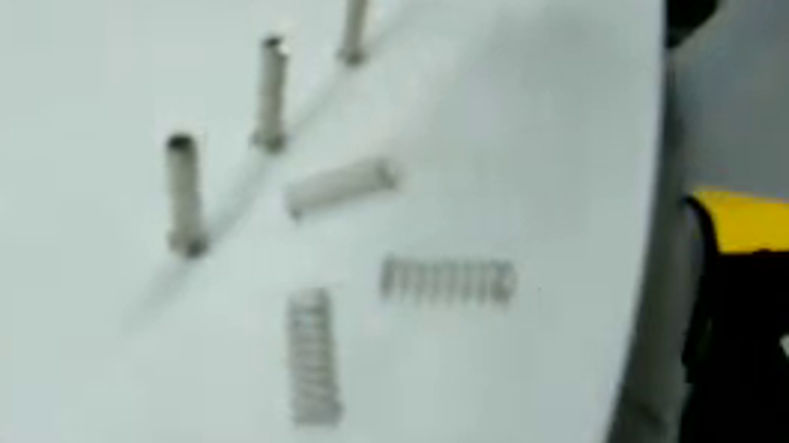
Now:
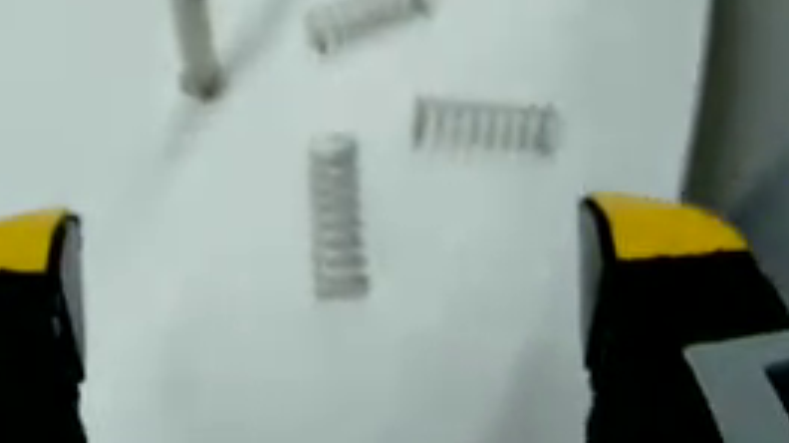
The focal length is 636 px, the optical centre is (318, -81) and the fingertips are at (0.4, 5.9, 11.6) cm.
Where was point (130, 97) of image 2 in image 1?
[119, 251]
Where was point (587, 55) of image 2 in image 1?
[540, 219]
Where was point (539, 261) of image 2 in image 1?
[497, 396]
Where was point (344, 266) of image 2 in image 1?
[319, 399]
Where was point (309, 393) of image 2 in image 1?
out of view
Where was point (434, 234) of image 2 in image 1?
[400, 374]
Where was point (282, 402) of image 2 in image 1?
out of view
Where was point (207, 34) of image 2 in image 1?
[197, 197]
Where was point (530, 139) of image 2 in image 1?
[489, 289]
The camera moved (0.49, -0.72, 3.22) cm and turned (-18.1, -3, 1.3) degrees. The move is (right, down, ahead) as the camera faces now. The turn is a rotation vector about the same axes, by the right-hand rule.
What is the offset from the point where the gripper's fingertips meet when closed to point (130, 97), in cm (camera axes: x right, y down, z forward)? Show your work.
Match in image 1: (119, 251)
Lens distortion: too large to triangulate
Depth by eye ≈ 21.8 cm
Right of the camera ≈ -6.9 cm
Down from the camera ≈ 6.5 cm
Offset = (right, down, depth) - fingertips = (-6.9, 6.5, 21.8) - (0.4, 5.9, 11.6) = (-7.3, 0.6, 10.2) cm
Between the fingers? no
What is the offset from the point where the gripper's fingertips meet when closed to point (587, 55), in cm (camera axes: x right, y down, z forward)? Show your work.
Match in image 1: (540, 219)
Lens distortion: too large to triangulate
Depth by eye ≈ 24.2 cm
Right of the camera ≈ 11.1 cm
Down from the camera ≈ 5.6 cm
Offset = (right, down, depth) - fingertips = (11.1, 5.6, 24.2) - (0.4, 5.9, 11.6) = (10.7, -0.3, 12.6) cm
Between the fingers? no
